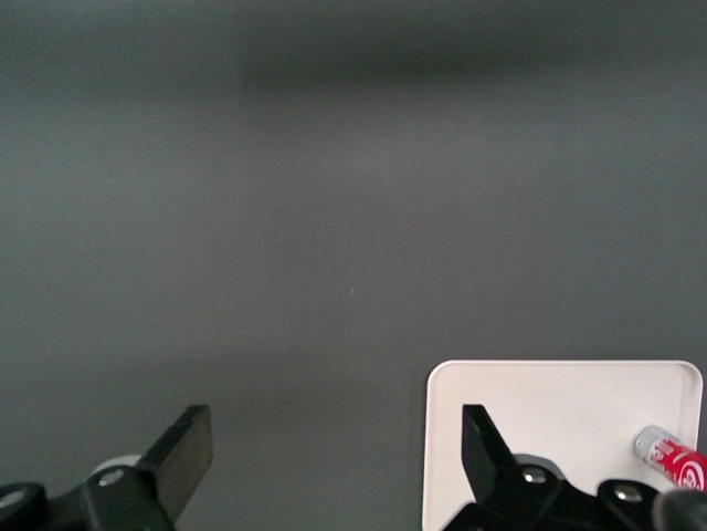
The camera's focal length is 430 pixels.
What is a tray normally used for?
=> A tray is normally used for holding or carrying items.
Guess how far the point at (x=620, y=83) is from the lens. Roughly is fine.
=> Maybe 539 mm.
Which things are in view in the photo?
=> The photo shows a pale tray, a red and silver cylindrical item, and black gripper parts over a grey surface.
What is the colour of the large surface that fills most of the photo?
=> Dark grey
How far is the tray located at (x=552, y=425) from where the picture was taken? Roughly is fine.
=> Approximately 574 mm.
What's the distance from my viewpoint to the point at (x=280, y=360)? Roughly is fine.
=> Approximately 545 mm.
